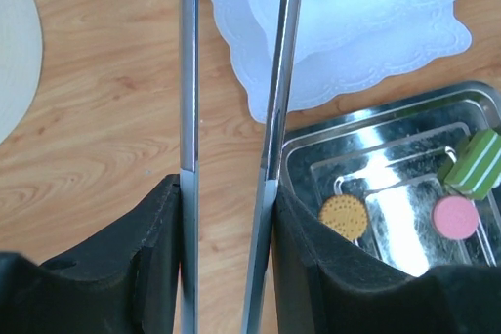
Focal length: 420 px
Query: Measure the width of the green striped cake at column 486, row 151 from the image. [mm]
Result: 69 mm
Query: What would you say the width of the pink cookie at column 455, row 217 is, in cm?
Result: 4.7 cm
